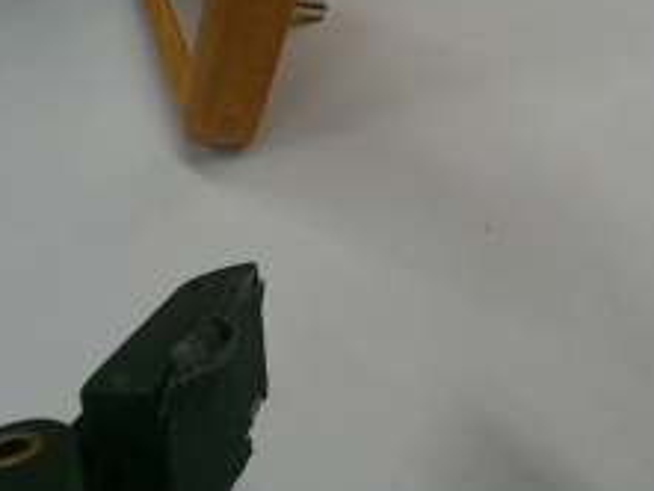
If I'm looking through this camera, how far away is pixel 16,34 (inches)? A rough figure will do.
10
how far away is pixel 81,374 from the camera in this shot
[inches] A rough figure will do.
7
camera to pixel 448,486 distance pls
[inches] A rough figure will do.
5
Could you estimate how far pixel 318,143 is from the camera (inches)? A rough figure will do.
8
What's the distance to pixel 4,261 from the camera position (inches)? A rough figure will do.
8
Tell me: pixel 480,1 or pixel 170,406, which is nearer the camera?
pixel 170,406
